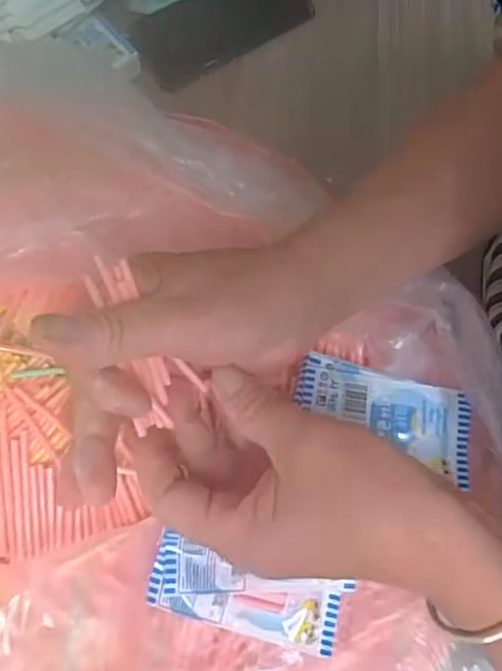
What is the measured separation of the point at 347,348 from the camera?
14.72 inches

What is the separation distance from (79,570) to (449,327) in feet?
0.80

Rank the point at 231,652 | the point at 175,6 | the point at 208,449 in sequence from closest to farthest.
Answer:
the point at 208,449 → the point at 231,652 → the point at 175,6

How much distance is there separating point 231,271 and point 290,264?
30 millimetres

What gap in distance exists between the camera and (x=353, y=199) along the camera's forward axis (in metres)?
0.29

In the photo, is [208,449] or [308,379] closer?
[208,449]

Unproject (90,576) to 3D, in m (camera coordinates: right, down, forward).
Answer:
(-0.082, 0.121, 0.327)

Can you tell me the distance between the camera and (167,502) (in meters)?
0.26

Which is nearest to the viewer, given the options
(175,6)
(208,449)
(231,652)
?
(208,449)

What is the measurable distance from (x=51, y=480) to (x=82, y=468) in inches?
3.85

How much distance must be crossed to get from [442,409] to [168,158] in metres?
0.22

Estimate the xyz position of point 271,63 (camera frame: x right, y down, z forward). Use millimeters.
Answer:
(20, -265, 530)

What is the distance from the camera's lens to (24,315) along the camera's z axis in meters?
0.34

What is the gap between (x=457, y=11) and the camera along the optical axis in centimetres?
49.8

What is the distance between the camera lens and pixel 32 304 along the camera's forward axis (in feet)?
1.12

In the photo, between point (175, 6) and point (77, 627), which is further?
point (175, 6)

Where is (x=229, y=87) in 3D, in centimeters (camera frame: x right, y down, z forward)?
(-2.1, -24.7, 54.4)

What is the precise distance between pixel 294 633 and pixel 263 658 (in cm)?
2.0

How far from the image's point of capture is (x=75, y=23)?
0.49m

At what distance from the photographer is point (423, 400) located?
358 millimetres

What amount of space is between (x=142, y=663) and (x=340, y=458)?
0.17m

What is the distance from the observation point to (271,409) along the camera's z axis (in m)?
0.26
